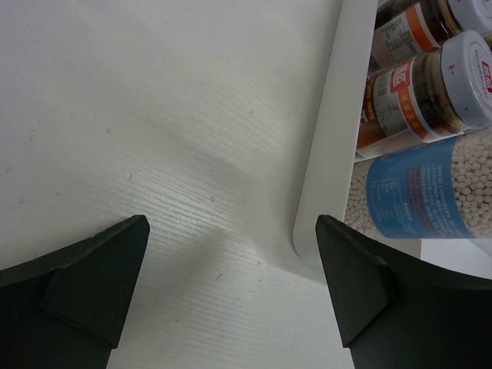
> I need to line up with the brown jar at (412, 27). How far sideways? I need it in centimeters. Roughly is fine. Just the number. Count left as positive.
-14
> Is 20 cm more than the distance from the fingertips to the blue label at (409, 184)? True or false?
True
> How far away along the pointing direction is the brown jar at (412, 27) from the gripper fingertips? I need it in centimeters. Roughly is fine. Just the number.
16
